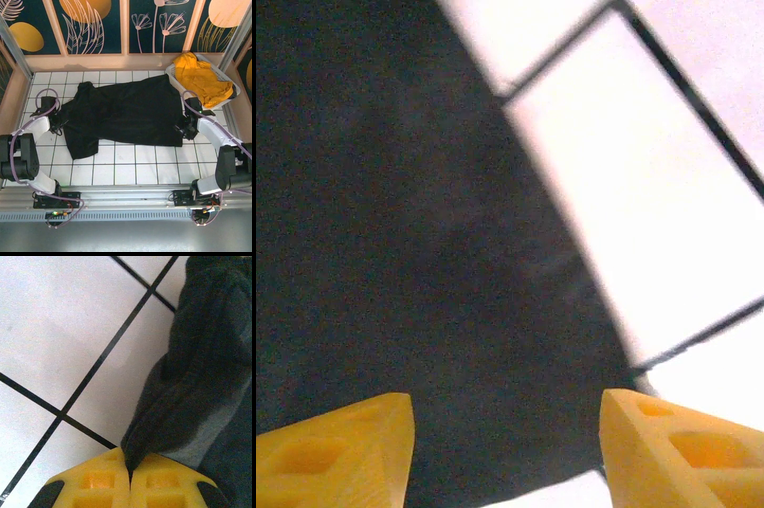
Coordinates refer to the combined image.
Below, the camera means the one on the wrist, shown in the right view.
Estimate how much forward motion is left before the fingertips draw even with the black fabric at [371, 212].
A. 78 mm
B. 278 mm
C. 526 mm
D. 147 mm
A
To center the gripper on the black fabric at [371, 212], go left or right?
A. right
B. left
B
